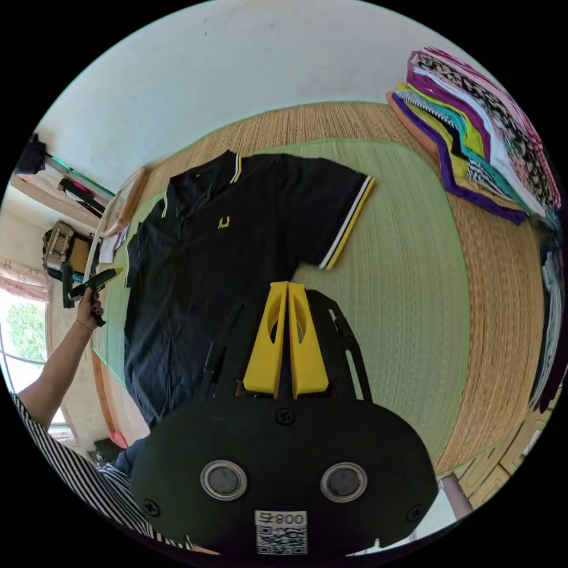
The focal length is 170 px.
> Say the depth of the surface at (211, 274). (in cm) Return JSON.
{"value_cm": 30}
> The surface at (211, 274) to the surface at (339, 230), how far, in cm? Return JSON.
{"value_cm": 24}
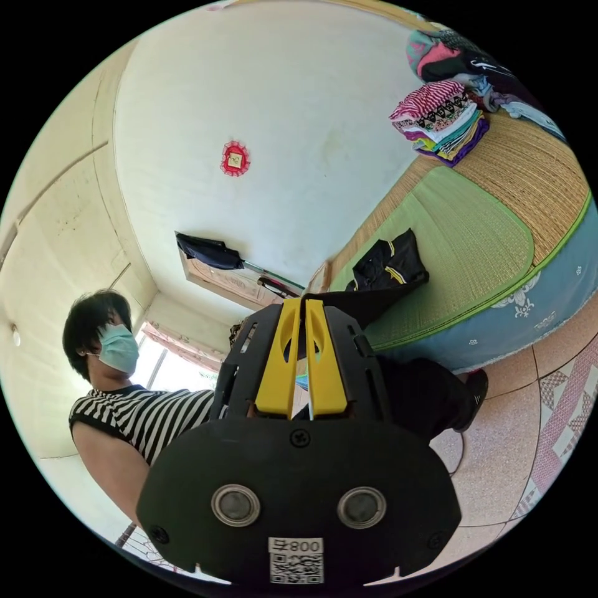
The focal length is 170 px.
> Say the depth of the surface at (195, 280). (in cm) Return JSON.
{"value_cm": 245}
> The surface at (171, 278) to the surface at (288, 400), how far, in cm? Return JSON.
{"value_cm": 338}
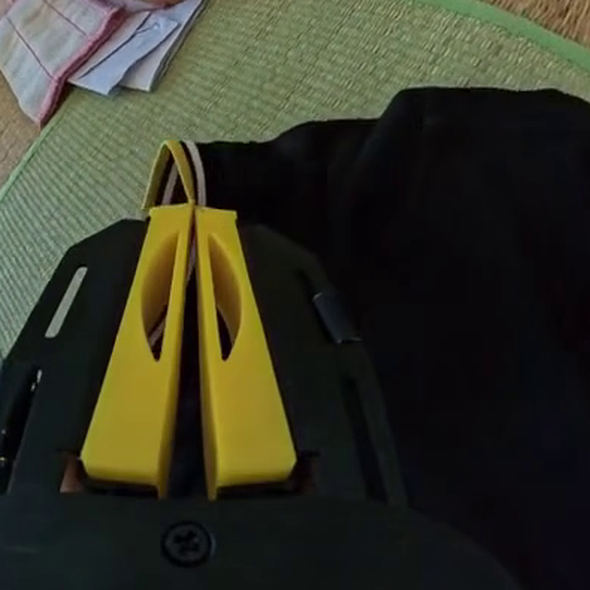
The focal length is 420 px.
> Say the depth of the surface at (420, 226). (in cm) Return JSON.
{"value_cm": 20}
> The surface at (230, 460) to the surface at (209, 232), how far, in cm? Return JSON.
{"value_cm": 6}
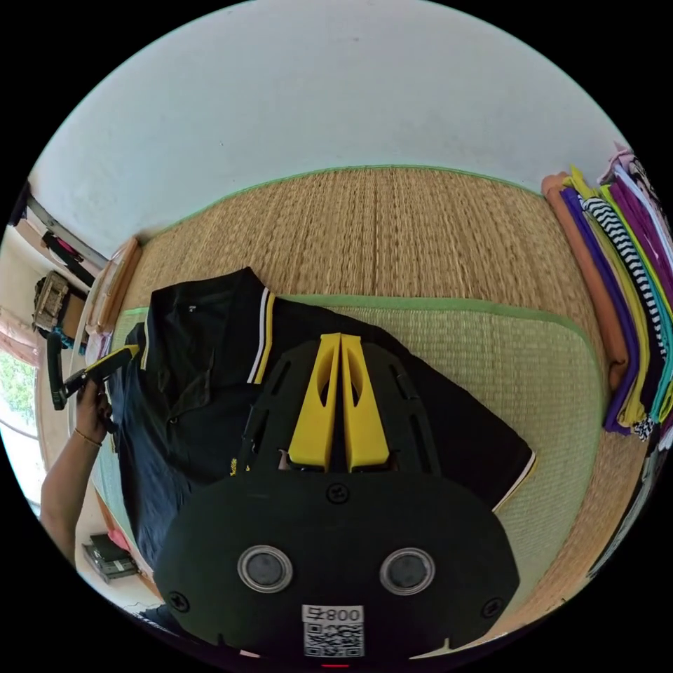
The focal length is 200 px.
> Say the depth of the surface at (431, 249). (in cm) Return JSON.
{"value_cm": 20}
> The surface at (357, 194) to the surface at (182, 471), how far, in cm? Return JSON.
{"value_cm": 47}
